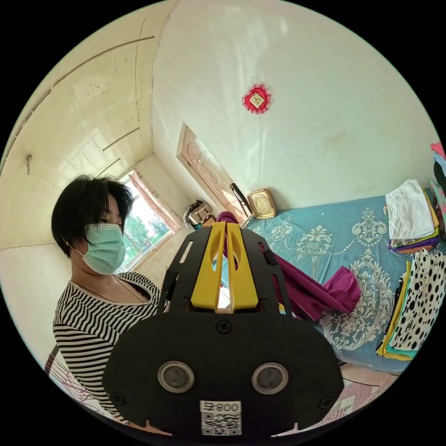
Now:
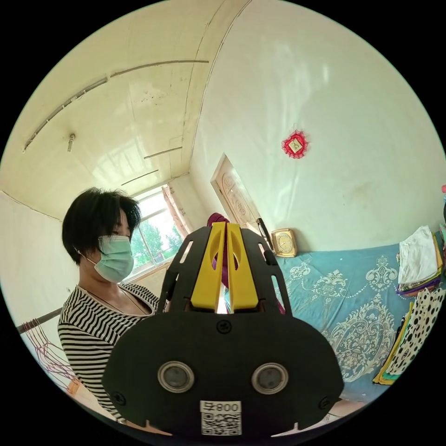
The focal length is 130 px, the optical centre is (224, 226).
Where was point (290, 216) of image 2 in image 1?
[263, 176]
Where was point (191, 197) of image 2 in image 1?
[161, 177]
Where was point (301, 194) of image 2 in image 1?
[271, 151]
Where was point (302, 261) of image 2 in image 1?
[283, 220]
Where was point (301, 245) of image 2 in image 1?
[279, 203]
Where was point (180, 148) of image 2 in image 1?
[137, 129]
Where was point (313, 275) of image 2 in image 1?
[296, 233]
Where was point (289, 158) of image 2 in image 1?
[252, 114]
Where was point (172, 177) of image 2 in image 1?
[136, 161]
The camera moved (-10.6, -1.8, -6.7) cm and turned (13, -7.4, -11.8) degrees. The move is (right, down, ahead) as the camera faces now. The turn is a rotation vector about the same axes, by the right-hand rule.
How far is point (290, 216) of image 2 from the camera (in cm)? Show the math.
Match in image 1: (263, 176)
Lens distortion: too large to triangulate
Depth ≈ 159.5 cm
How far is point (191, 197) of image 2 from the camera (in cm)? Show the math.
Match in image 1: (161, 177)
Lens distortion: too large to triangulate
Depth ≈ 442.4 cm
